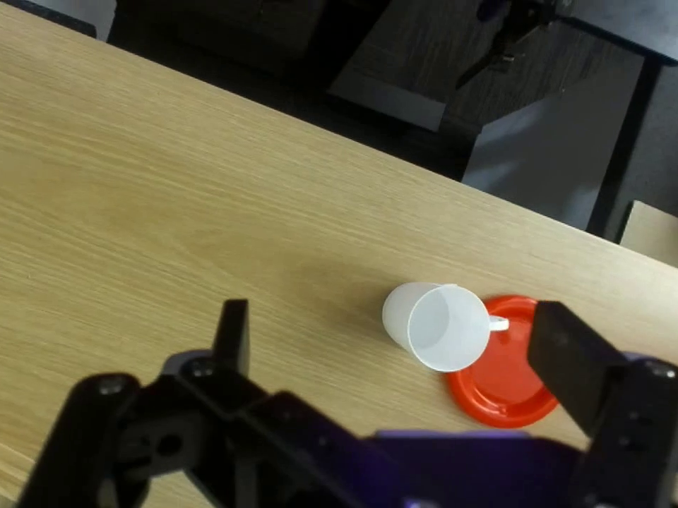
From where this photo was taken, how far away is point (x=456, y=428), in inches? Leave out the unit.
21.5
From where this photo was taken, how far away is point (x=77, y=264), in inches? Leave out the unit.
18.3
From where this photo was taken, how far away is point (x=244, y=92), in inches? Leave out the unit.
46.6
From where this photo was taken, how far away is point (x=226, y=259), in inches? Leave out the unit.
19.4
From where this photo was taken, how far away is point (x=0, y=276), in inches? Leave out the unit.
17.7
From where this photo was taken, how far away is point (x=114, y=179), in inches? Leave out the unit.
18.4
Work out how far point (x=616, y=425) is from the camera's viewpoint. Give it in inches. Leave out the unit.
3.7
